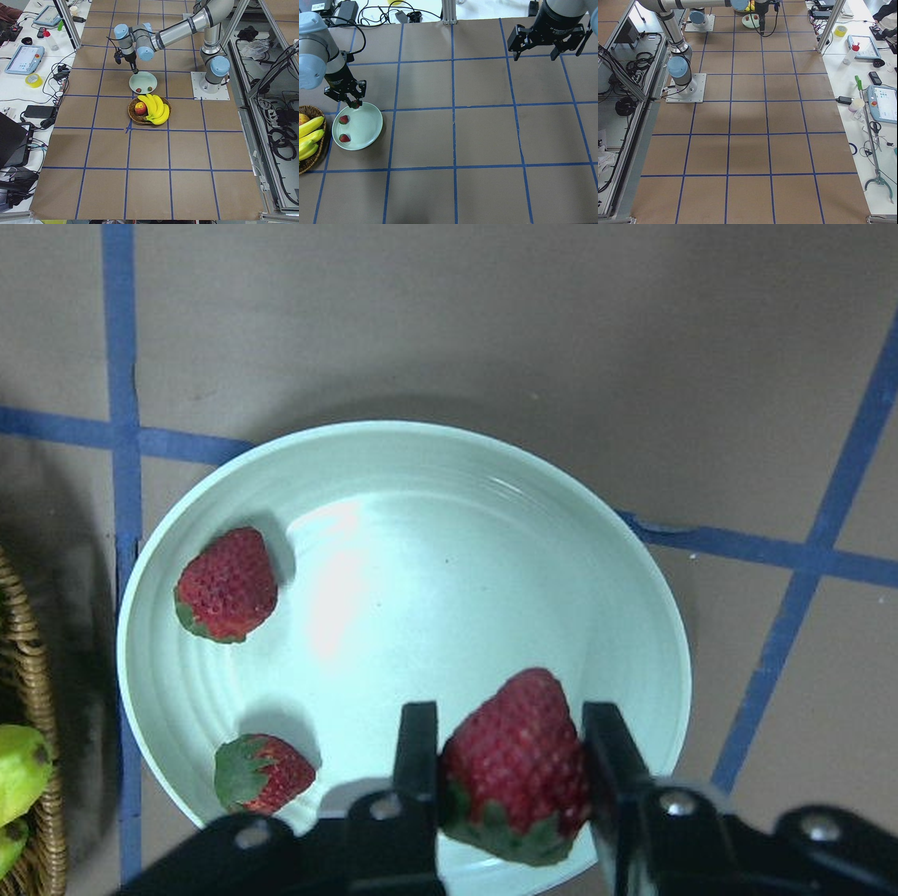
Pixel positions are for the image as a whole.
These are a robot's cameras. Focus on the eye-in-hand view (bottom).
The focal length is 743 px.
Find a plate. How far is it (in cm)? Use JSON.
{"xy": [413, 566], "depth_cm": 25.5}
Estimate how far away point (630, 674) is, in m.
0.260
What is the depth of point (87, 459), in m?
0.252
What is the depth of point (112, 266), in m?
0.226
